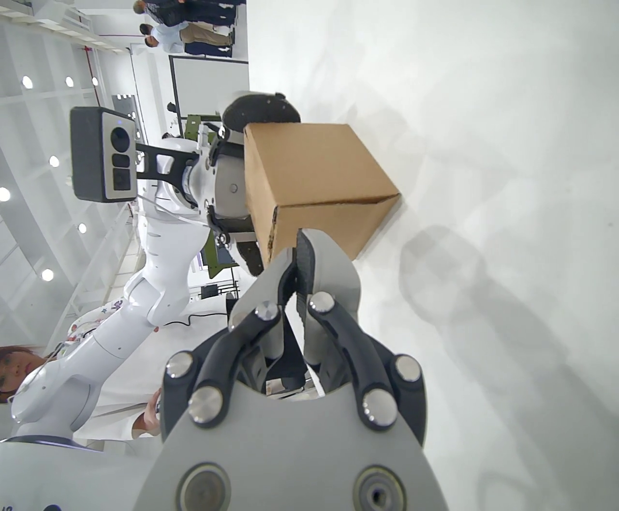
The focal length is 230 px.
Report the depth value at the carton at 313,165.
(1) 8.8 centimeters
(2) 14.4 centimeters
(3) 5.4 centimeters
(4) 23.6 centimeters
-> 2
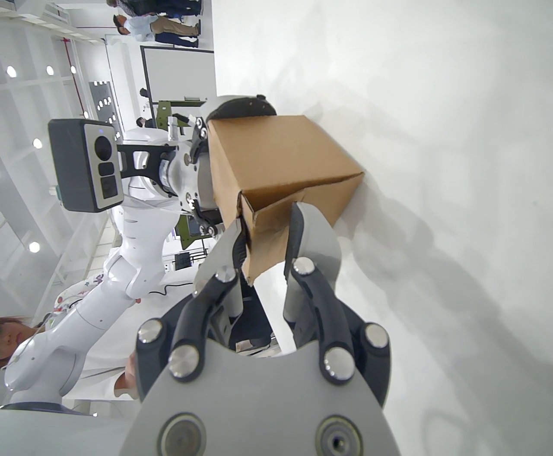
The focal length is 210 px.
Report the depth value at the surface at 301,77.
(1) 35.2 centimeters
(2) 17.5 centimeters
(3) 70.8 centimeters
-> 2
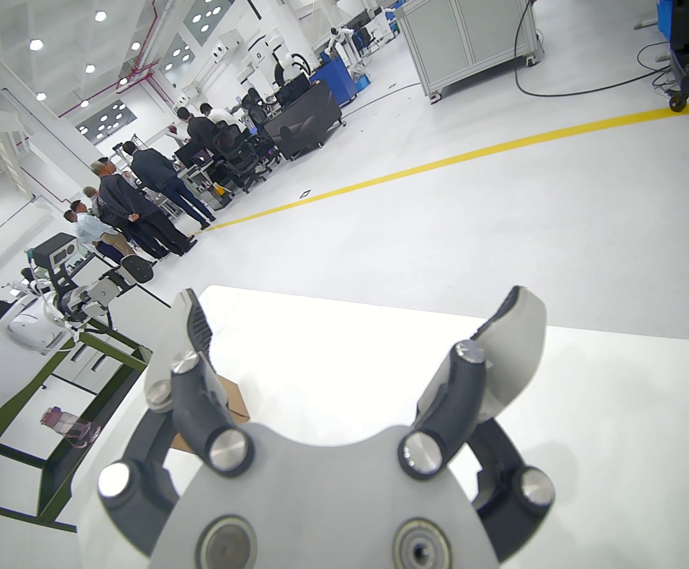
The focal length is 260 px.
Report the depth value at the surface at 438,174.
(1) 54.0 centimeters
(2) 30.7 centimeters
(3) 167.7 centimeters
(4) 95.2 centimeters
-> 3
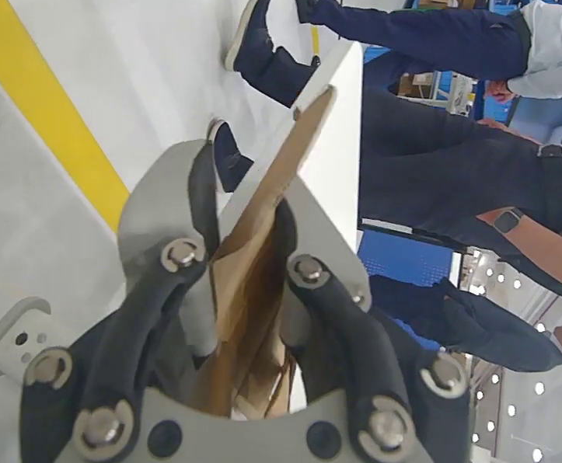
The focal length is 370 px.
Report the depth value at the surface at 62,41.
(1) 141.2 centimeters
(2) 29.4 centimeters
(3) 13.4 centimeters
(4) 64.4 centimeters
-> 4
